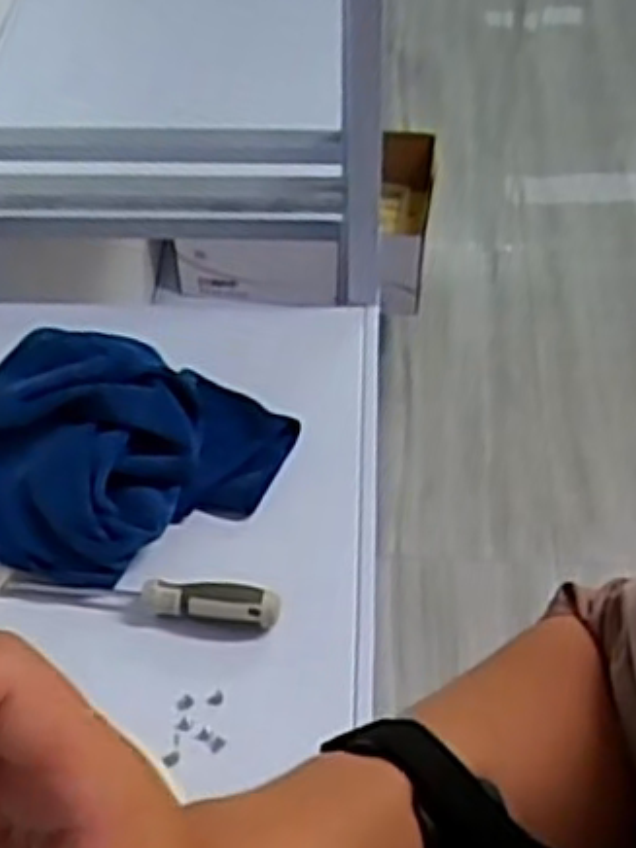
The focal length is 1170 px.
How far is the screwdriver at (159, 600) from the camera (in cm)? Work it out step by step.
Edges: (8, 581), (279, 614)
True span across the line of sight ≈ 18.0 cm
Span in pixels = √((279 - 8)² + (614 - 581)²) = 273 px
Distance from the camera = focal length · true span / span in pixels = 1170 · 18.0 / 273 = 77.1 cm
